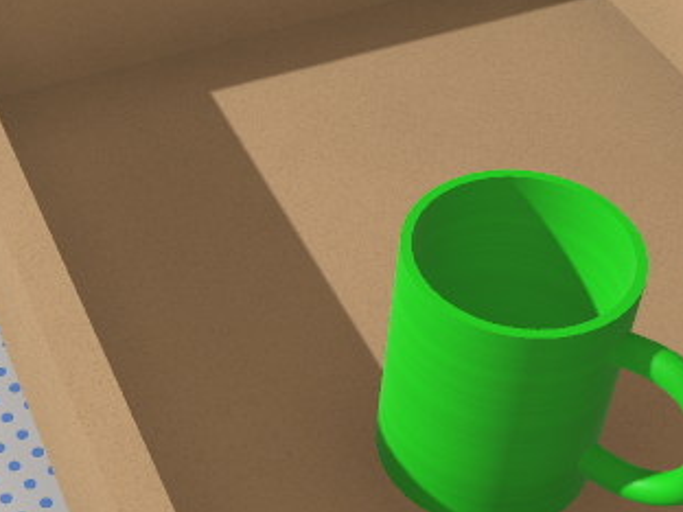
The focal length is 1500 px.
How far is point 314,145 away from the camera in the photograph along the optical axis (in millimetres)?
576

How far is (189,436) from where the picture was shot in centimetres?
47.2

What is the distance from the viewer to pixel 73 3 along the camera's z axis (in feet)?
1.881

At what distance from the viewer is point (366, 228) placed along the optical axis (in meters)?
0.545

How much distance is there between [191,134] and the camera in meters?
0.577

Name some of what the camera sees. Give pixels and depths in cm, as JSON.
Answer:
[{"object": "mug", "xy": [524, 392], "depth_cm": 41.2}]

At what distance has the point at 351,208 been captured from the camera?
21.72 inches

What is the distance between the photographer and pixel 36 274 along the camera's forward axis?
41.9 cm
